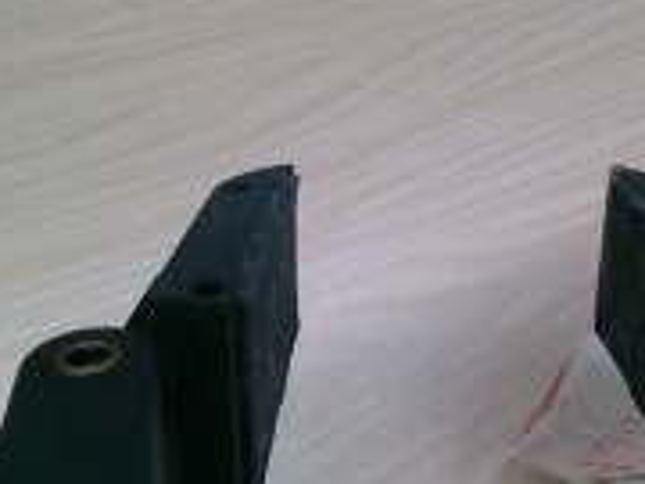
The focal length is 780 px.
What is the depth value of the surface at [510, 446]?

Depth: 24.7 centimeters.

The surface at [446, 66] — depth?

35.5 centimeters, roughly.

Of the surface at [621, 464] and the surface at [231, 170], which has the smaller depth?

It looks like the surface at [621, 464] is nearer.

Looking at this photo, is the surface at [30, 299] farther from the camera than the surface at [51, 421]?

yep

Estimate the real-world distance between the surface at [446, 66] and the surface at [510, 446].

Just about 18.2 centimeters.

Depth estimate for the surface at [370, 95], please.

Looks like 33.8 centimeters.

